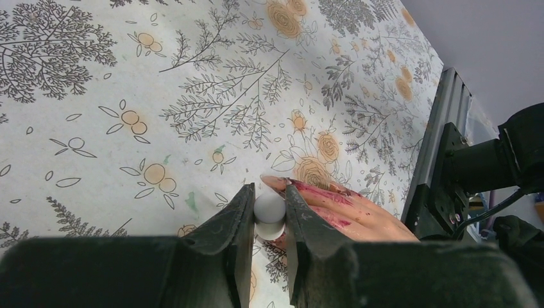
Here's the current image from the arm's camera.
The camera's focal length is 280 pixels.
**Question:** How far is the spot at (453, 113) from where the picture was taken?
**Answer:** 49 cm.

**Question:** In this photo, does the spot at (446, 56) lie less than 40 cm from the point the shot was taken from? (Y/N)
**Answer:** N.

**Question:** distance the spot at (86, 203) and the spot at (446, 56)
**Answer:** 68 cm.

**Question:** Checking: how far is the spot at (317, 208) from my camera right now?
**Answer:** 19 cm.

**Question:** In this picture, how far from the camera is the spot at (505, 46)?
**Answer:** 53 cm.

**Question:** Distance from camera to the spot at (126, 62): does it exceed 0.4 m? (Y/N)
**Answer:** N.

